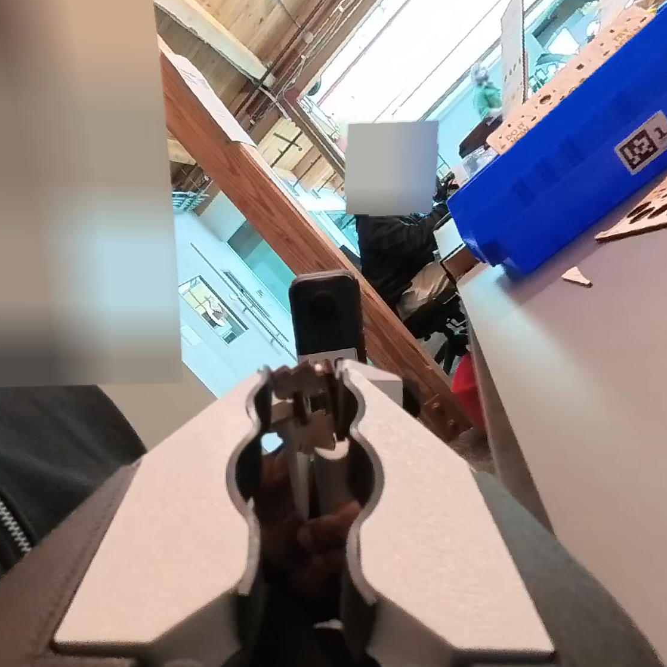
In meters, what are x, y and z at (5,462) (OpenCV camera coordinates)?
(-0.163, 0.065, 0.220)

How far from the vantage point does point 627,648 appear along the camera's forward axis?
59 millimetres

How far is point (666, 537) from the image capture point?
0.441 ft

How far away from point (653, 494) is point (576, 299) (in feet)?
0.711

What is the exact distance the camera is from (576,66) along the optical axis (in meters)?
0.636

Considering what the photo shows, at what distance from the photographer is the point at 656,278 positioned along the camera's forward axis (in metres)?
0.285

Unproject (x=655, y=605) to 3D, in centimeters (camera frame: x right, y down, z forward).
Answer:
(8.3, 7.1, 11.8)

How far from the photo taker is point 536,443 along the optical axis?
0.223 m

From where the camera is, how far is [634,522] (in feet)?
0.479

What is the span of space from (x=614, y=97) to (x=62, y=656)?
0.525 meters

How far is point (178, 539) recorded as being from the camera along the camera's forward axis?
72mm

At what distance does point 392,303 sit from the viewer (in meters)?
2.594

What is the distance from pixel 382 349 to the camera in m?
2.027

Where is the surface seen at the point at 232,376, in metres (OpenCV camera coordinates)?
(-1.013, 0.475, 4.686)
